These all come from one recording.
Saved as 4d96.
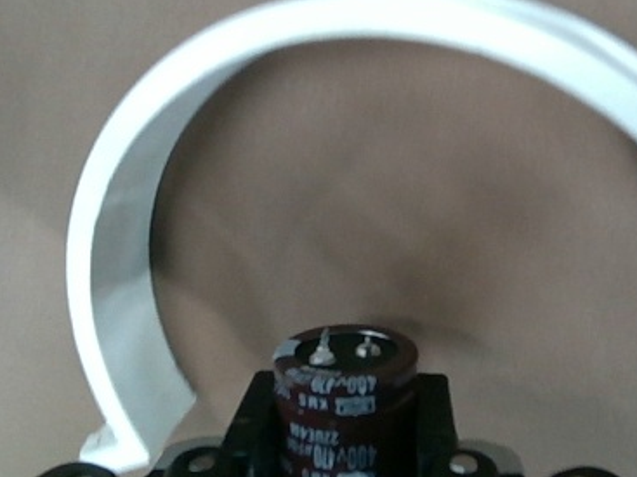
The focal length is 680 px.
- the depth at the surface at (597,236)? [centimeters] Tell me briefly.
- The depth is 13.9 cm.
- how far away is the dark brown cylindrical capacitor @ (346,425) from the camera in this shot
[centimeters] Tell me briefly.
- Close to 13.4 cm.
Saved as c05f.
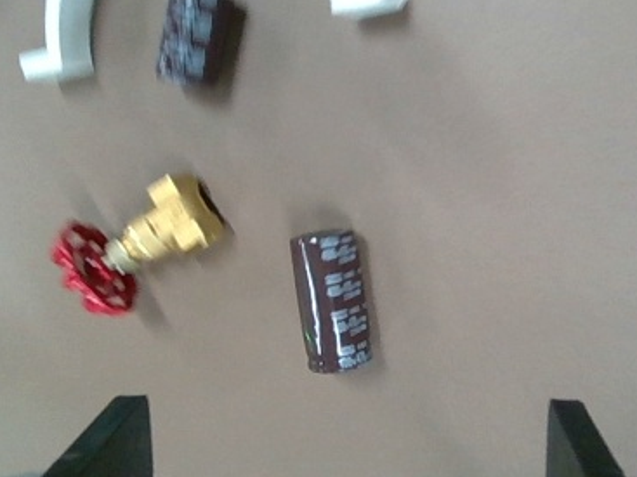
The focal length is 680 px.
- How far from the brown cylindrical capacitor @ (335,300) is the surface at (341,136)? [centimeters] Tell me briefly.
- The distance is about 7.7 cm.
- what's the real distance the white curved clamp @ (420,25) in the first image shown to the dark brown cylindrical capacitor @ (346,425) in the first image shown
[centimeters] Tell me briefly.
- Roughly 7.7 cm in a straight line.
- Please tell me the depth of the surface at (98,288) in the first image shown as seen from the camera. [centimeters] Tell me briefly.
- Approximately 17.1 cm.
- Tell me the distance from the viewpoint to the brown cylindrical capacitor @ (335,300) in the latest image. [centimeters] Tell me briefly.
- It's about 30.3 cm away.
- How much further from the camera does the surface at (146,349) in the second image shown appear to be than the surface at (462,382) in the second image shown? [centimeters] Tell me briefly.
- The gap is 6.5 cm.
